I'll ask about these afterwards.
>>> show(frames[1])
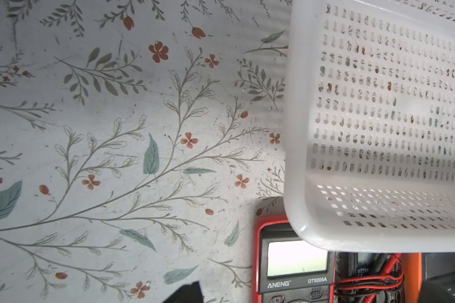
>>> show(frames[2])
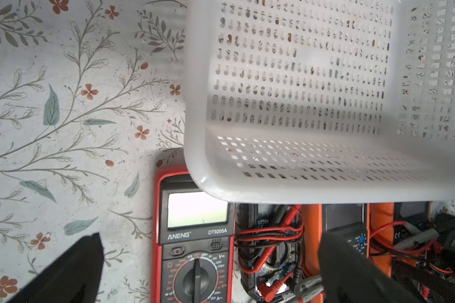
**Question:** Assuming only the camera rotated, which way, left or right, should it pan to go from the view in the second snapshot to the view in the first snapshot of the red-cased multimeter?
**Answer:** left

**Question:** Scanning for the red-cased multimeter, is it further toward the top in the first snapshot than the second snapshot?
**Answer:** no

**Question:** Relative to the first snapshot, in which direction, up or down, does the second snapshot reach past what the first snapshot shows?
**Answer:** down

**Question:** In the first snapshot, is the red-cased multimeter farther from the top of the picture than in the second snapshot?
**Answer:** yes

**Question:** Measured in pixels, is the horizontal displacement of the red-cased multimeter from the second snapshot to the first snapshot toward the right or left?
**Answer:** right

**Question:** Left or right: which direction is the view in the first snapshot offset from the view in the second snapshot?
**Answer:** left

